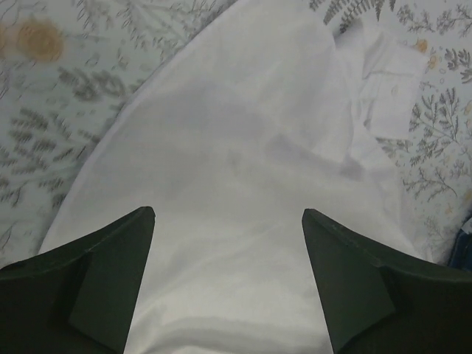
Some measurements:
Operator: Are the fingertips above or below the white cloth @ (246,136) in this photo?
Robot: below
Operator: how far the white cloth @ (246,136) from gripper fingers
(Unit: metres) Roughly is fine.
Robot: 0.15 metres
